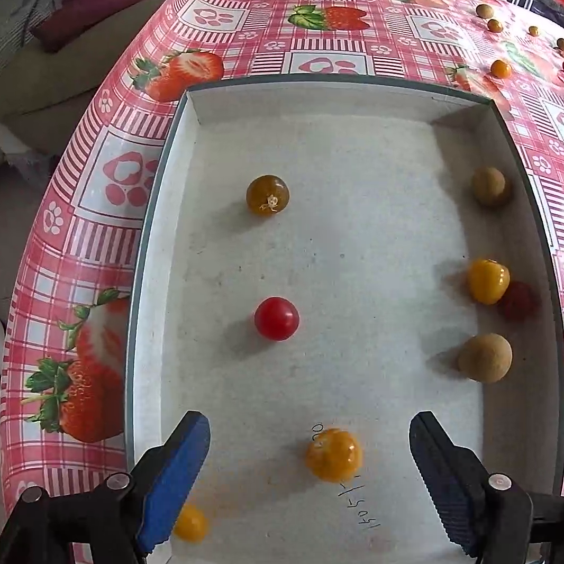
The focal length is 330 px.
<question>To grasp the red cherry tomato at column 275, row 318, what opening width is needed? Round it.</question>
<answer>Best guess: 2 cm.</answer>
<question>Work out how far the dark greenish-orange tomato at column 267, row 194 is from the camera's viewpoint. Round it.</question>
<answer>The camera is 16 cm from the dark greenish-orange tomato at column 267, row 194.</answer>
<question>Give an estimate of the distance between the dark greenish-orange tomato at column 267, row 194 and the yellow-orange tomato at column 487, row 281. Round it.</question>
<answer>My estimate is 12 cm.</answer>
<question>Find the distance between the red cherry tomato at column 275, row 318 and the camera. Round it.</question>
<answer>I'd say 15 cm.</answer>
